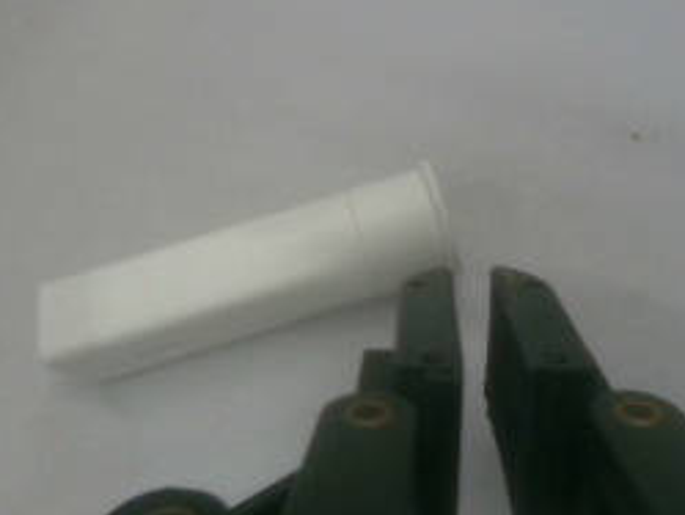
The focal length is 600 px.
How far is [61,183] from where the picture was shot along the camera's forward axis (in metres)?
0.17

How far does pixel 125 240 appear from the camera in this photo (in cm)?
16.4

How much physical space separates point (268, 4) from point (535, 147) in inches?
3.72

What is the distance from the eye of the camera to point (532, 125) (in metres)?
0.16

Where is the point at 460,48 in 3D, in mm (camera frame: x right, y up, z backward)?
(34, 60, -170)

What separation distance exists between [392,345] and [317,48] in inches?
3.66

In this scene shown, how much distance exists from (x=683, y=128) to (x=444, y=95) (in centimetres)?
6.4

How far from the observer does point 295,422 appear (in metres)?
0.14

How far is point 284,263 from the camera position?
0.13 metres

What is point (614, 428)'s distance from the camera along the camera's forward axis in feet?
0.20

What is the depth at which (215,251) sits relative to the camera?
135 millimetres

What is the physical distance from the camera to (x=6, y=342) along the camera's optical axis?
0.518 ft

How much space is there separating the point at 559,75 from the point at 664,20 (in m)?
0.04

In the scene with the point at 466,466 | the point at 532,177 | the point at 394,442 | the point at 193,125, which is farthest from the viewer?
the point at 193,125

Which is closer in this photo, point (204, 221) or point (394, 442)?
point (394, 442)

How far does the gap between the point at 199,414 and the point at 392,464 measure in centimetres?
9.0

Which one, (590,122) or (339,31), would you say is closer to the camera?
(590,122)

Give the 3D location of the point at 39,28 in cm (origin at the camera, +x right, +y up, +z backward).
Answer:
(-9.3, 7.1, -20.1)

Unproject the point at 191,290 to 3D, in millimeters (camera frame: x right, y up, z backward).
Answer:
(-32, -7, -133)

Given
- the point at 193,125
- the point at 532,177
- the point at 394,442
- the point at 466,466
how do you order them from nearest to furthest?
the point at 394,442 → the point at 466,466 → the point at 532,177 → the point at 193,125

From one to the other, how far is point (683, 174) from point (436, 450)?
11.2 centimetres

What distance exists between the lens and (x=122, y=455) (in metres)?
0.14

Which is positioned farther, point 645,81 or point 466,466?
point 645,81
